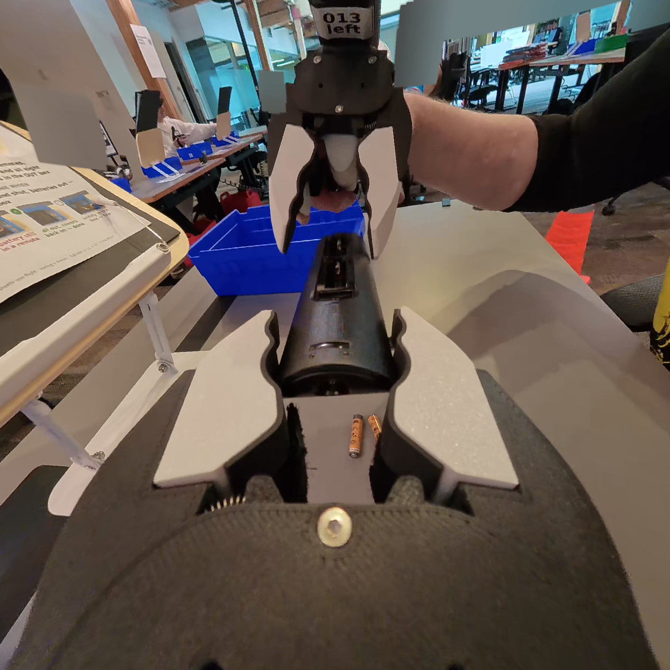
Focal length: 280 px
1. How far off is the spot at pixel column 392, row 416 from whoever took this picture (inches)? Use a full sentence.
Along the camera's viewing axis, the spot at pixel column 392, row 416 is 2.9 in out.
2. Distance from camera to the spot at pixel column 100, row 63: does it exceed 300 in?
no
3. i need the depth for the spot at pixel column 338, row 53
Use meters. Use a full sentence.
The spot at pixel column 338, row 53 appears at a camera distance of 0.205 m.
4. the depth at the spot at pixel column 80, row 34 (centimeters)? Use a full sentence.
The spot at pixel column 80, row 34 lies at roughly 446.7 cm from the camera.
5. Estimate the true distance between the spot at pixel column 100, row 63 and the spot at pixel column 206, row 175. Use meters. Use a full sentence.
Measured point to point, the spot at pixel column 100, row 63 and the spot at pixel column 206, row 175 are 4.602 m apart.
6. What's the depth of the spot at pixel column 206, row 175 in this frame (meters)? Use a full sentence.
From where the picture was taken, the spot at pixel column 206, row 175 is about 2.595 m away.
